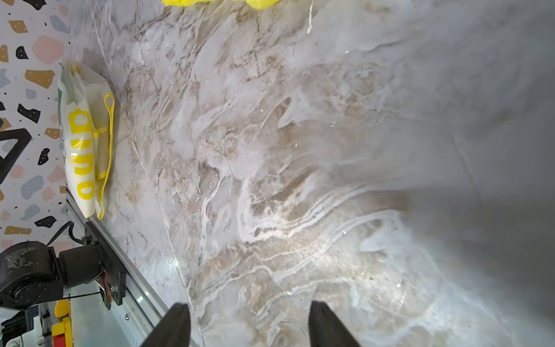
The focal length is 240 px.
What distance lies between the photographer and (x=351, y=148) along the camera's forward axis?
14.9 cm

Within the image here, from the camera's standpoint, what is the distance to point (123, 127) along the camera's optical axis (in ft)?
1.13

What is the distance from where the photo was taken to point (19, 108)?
19.33 inches

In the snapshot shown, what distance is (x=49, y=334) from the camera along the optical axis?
0.97m

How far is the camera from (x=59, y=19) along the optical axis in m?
0.51

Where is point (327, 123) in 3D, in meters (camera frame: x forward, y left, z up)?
(0.157, -0.031, 0.030)

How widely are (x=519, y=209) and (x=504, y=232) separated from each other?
0.035ft

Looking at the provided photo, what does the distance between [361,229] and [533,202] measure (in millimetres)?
70

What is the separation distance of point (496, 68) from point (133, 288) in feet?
1.51

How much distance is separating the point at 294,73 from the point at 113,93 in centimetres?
34.3

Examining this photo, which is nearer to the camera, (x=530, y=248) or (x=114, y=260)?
(x=530, y=248)

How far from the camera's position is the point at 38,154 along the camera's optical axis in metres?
0.54

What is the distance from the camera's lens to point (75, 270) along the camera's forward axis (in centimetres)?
37.5

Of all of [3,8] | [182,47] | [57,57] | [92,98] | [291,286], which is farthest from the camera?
[57,57]

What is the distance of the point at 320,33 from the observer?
0.16 metres

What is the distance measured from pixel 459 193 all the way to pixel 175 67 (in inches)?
10.46

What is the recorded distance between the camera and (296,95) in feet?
0.56

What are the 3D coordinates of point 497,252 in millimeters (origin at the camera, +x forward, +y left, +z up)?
(116, -95, -33)

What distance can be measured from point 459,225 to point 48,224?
86.0 cm

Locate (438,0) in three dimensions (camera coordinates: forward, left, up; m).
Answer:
(0.123, -0.074, 0.076)

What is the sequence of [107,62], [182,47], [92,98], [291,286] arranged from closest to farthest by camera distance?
[291,286]
[182,47]
[92,98]
[107,62]

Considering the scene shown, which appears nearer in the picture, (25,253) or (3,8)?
(25,253)

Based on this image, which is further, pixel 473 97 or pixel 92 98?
pixel 92 98
